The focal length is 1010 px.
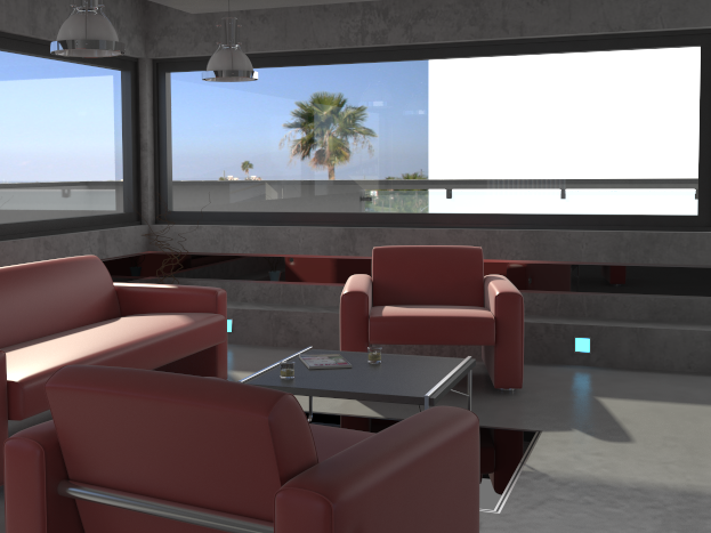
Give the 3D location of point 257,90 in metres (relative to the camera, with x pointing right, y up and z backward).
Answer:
(-0.86, 1.54, -8.79)

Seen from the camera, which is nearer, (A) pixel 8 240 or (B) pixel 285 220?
(A) pixel 8 240

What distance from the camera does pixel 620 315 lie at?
7.88 meters

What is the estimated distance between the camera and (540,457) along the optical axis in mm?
5230

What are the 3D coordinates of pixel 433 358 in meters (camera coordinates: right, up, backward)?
(0.42, -0.50, -5.59)

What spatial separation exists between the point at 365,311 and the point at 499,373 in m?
0.94

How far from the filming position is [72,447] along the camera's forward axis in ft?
9.85

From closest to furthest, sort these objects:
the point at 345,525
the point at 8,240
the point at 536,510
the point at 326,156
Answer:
the point at 345,525 → the point at 536,510 → the point at 8,240 → the point at 326,156

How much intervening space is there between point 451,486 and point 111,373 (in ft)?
3.61

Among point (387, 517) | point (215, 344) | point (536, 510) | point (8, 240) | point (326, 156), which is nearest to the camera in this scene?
point (387, 517)

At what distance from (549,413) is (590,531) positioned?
1.97m

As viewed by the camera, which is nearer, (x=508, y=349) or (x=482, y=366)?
(x=508, y=349)

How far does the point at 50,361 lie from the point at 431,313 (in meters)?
2.62

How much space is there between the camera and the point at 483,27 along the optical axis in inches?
314

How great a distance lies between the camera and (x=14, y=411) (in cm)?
455

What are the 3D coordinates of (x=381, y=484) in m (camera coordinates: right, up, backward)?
(0.07, -0.58, -2.75)

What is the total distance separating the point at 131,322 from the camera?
20.5 ft

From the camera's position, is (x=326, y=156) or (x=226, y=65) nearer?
(x=226, y=65)

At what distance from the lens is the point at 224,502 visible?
2793 millimetres

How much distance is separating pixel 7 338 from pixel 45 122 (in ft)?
8.46

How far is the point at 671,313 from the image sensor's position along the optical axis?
7.77 metres

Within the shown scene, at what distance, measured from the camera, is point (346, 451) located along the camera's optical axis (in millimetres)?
2861

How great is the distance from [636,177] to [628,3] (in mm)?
1306
